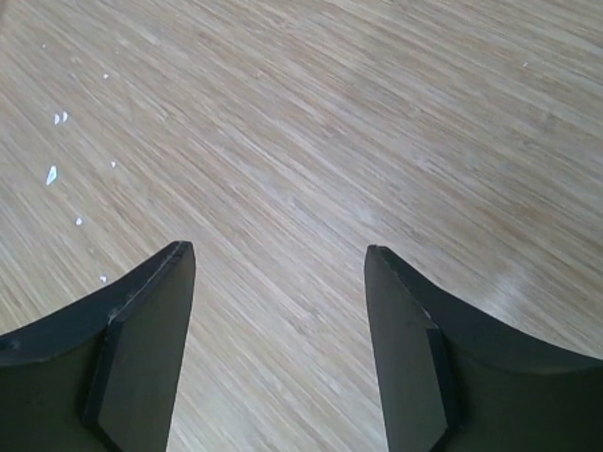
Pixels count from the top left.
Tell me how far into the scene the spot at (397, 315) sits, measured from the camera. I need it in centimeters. The spot at (397, 315) sits about 10.9 cm away.
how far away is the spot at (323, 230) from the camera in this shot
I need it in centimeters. Around 25.6 cm.
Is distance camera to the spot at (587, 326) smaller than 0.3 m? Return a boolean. True
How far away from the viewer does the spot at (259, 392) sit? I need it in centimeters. Estimated at 28.2 cm.
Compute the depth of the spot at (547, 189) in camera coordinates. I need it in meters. It's about 0.202 m away.
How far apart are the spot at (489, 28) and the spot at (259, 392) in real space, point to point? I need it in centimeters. roughly 20.7 cm
